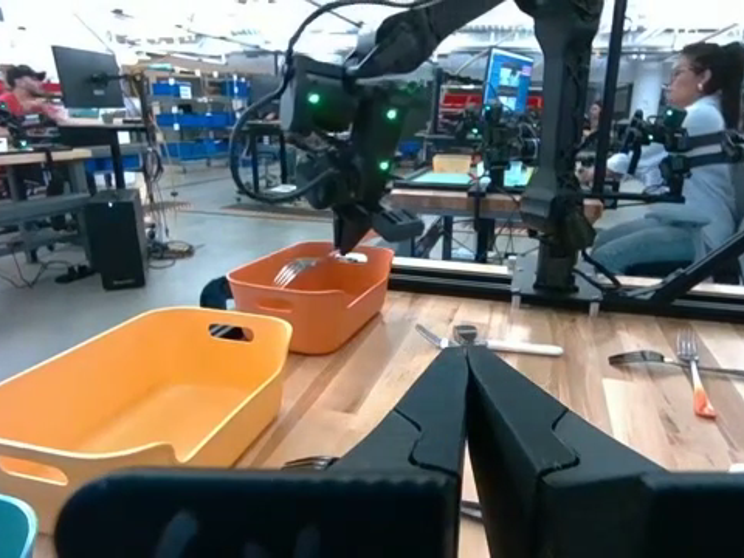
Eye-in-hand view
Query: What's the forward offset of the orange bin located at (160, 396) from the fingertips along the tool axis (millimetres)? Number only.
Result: 293
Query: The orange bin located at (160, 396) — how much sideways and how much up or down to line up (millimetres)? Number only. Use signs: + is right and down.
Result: -249, 194
